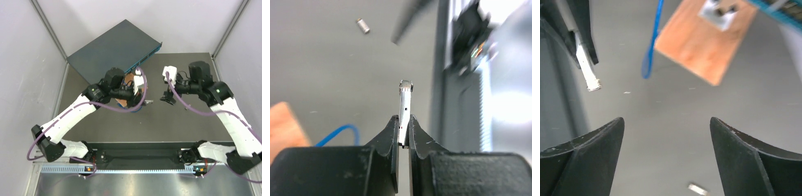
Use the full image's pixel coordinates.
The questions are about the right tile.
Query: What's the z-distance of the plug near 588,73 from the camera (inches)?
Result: I'd estimate 5.6 in.
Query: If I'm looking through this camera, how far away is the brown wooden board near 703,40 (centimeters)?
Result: Around 49.0 cm.
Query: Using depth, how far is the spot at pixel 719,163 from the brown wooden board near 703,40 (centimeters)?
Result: The distance is about 44.0 cm.
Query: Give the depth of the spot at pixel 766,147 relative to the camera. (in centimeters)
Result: It's about 8.8 cm away.
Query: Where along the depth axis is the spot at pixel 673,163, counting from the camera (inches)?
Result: Approximately 17.1 in.
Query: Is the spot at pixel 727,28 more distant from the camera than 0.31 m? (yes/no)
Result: yes
